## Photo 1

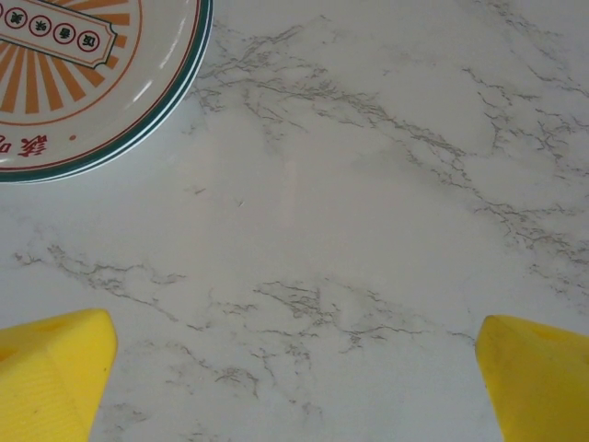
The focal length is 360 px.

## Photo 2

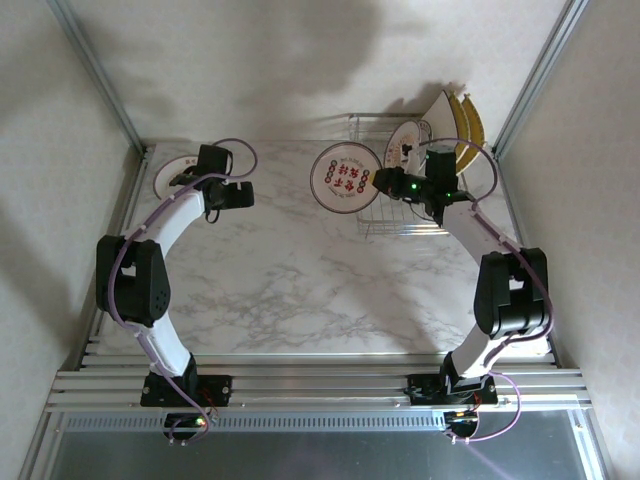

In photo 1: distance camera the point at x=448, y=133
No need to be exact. 218 mm
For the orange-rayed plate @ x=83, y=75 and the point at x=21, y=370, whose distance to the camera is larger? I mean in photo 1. the orange-rayed plate @ x=83, y=75
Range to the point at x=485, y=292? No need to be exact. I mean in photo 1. 212 mm
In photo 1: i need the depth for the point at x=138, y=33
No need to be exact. 203 mm
